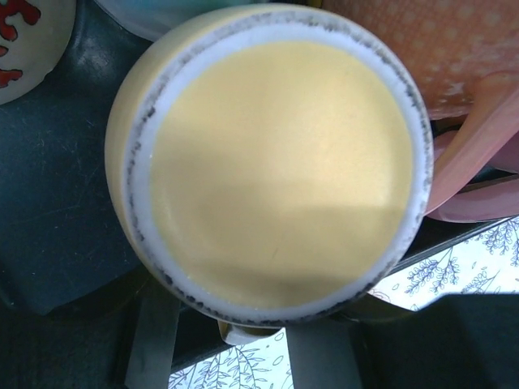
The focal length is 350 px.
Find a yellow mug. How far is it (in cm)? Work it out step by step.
Pixel: (274, 163)
Edges: (118, 217), (424, 107)
Size in the image = √((424 - 118)² + (217 - 107)²) = 325 px
Actual size ≈ 6.5 cm
Depth = focal length · actual size / size in the image = 350 · 6.5 / 325 = 7.0 cm
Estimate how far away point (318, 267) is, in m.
0.073
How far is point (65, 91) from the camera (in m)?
0.143
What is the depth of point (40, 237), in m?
0.156
